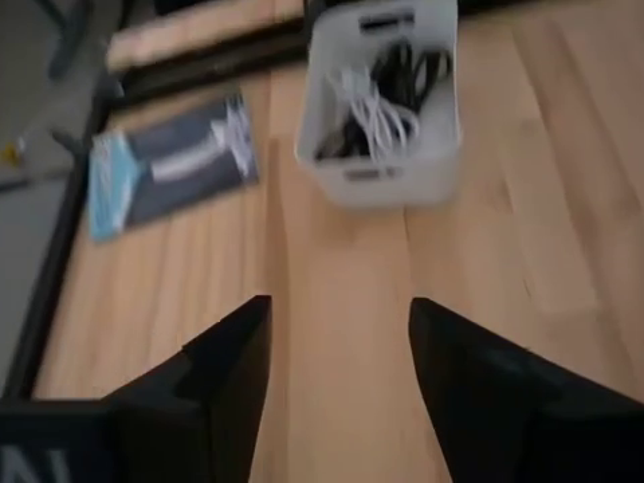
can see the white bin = YES.
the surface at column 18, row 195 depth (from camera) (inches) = 78.9
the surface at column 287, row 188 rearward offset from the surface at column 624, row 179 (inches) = 3.7
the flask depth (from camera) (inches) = Not in view.
